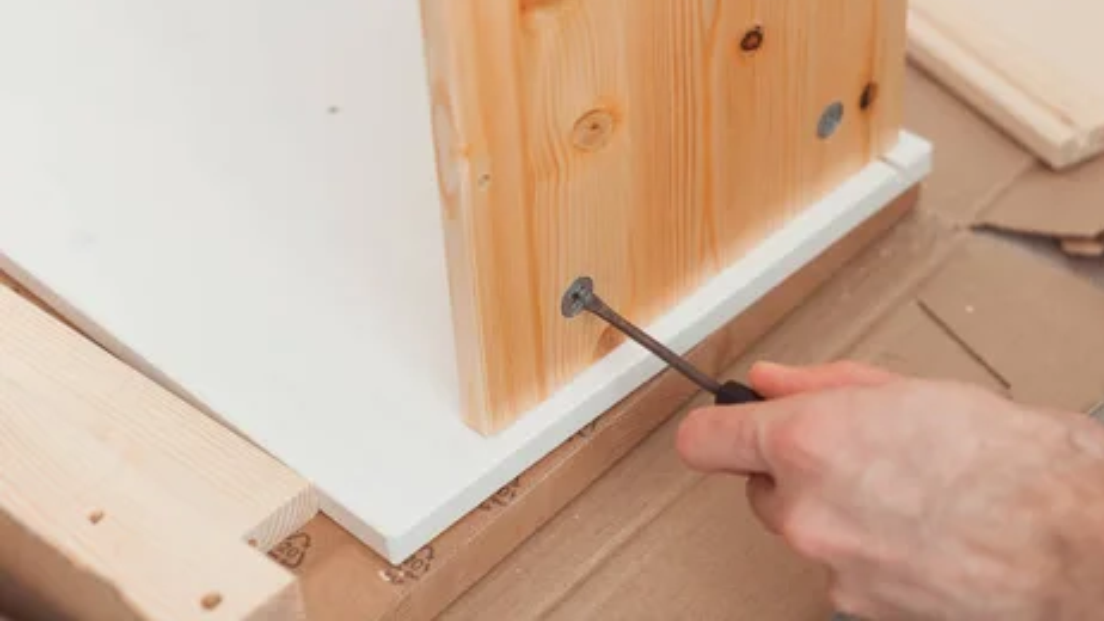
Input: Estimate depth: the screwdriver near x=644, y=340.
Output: 104.6 cm.
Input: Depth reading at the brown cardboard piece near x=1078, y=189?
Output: 126.5 cm.
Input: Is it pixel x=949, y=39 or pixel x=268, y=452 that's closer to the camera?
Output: Pixel x=268, y=452.
